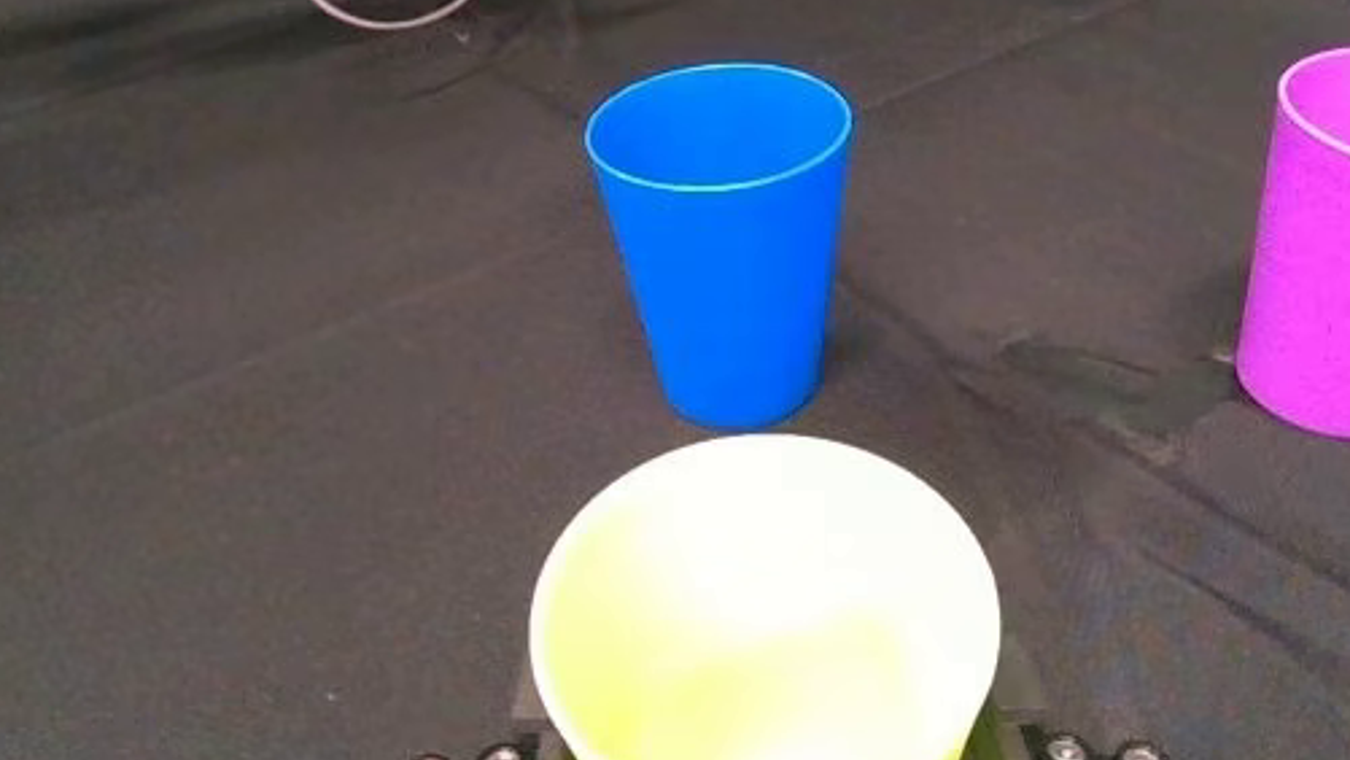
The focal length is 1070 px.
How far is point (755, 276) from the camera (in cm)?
24.9
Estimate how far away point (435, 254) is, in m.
0.37
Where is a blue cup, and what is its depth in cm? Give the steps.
Pixel: (715, 157)
Edge pixels: (699, 68), (803, 402)
Apparent span = sqrt((803 - 699)**2 + (402 - 68)**2) = 350 px
Real span ~ 9.3 cm
Distance = focal length * real span / apparent span = 1070 * 9.3 / 350 = 28.4 cm
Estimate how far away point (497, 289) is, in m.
0.35
